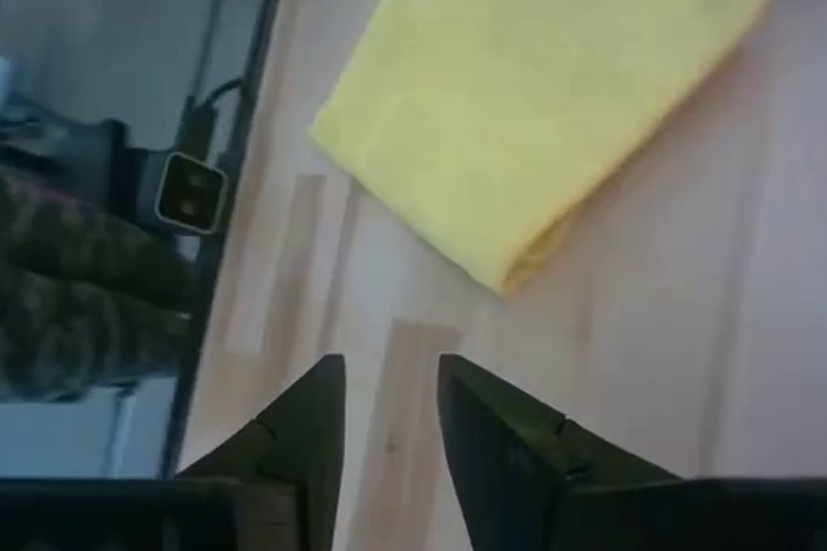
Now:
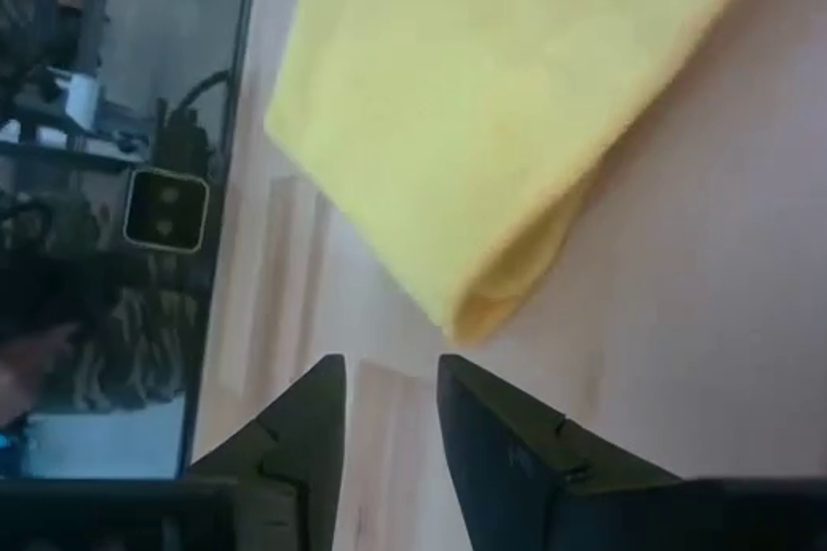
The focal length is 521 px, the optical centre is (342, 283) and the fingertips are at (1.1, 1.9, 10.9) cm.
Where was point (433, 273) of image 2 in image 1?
[489, 246]
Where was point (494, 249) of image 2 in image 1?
[540, 229]
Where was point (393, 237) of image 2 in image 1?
[443, 222]
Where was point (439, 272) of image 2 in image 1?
[495, 245]
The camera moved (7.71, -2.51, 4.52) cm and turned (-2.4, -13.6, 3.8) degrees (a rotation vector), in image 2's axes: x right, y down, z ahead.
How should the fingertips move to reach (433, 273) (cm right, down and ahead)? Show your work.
Match in image 1: (489, 246)
Lens distortion: small
Corrected for the turn = (489, 246) rotated by (2.4, 13.6, -3.8) degrees = (632, 204)
Shift in x = 632 − 433 = 199 px
Pixels from centre = 632 − 342 = 290 px
Depth = (focal length × move right − pixels from centre × move ahead) / shift = (521 × 7.71 − 290 × 4.52) / 199 = (4016.91 − 1310.8) / 199 = 2706.11 / 199 = 13.6 cm
Right of the camera = (x − centre x) × depth / focal length = (433 − 342) × 13.6 / 521 = 2.4 cm
Down from the camera = (y − centre y) × depth / focal length = (273 − 283) × 13.6 / 521 = -0.3 cm
Offset = (right, down, depth) − fingertips = (2.4, -0.3, 13.6) − (1.1, 1.9, 10.9) = (1.3, -2.2, 2.7) cm
Between the fingers? no
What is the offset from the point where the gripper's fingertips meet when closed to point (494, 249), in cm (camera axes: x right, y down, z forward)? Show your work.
Match in image 1: (540, 229)
Lens distortion: small
Corrected for the turn = (540, 229) rotated by (2.4, 13.6, -3.8) degrees = (695, 179)
Shift in x = 695 − 494 = 201 px
Pixels from centre = 695 − 342 = 353 px
Depth = (focal length × move right − pixels from centre × move ahead) / shift = (521 × 7.71 − 353 × 4.52) / 201 = (4016.91 − 1595.56) / 201 = 2421.35 / 201 = 12.0 cm
Right of the camera = (x − centre x) × depth / focal length = (494 − 342) × 12.0 / 521 = 3.5 cm
Down from the camera = (y − centre y) × depth / focal length = (249 − 283) × 12.0 / 521 = -0.8 cm
Offset = (right, down, depth) − fingertips = (3.5, -0.8, 12.0) − (1.1, 1.9, 10.9) = (2.4, -2.7, 1.1) cm
Between the fingers? no
